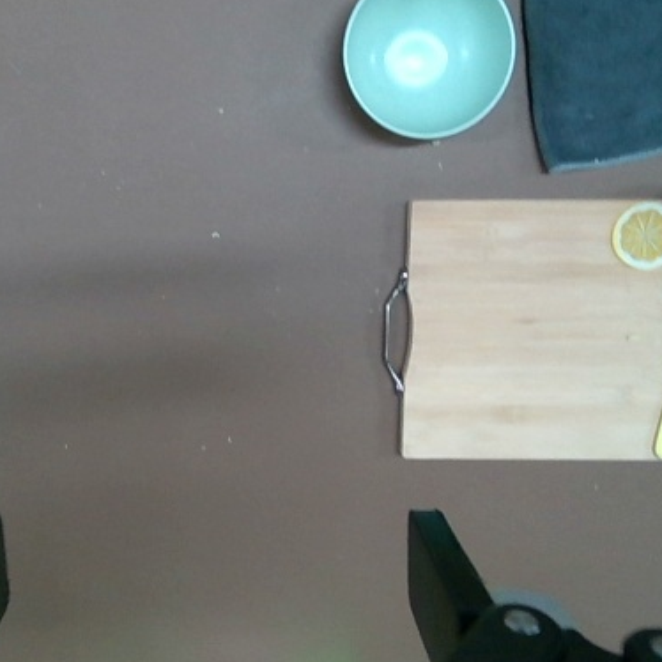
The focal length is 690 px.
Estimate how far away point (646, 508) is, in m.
0.641
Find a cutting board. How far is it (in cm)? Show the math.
Location: (542, 346)
Opposite edges: (591, 458), (594, 200)
Apparent size = √((594 - 591)² + (458 - 200)²) = 258 px
True size ≈ 23.7 cm
Distance = focal length · true size / apparent size = 690 · 23.7 / 258 = 63.4 cm
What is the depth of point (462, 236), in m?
0.598
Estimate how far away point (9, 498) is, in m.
0.659
